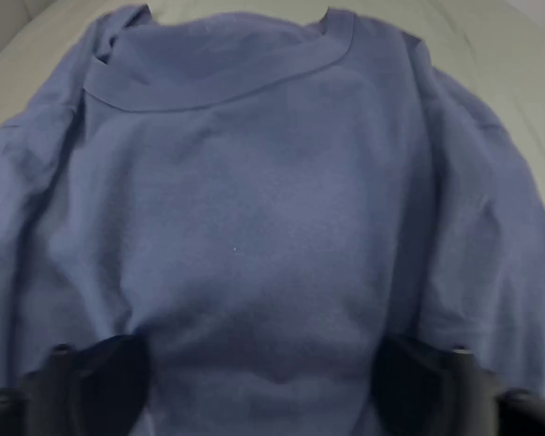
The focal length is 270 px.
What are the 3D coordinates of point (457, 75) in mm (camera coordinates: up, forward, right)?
(160, 224, 209)

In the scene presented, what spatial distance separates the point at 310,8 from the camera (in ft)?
0.82

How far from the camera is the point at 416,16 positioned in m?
0.27

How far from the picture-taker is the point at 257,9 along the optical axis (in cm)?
24.7

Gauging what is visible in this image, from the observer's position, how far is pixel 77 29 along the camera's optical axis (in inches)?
10.53

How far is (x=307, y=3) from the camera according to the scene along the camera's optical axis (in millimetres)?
258

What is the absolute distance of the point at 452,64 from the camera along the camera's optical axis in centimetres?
22.4

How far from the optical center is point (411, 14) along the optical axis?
10.81 inches

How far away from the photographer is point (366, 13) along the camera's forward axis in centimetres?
25.7

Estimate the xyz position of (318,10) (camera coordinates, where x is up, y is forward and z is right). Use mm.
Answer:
(245, 250, 57)

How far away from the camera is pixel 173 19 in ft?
0.80
